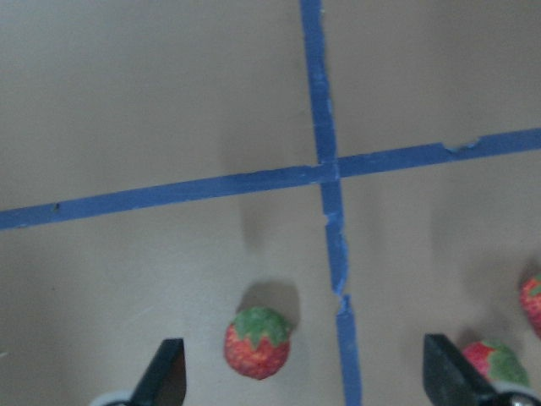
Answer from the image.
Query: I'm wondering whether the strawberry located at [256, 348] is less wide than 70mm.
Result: yes
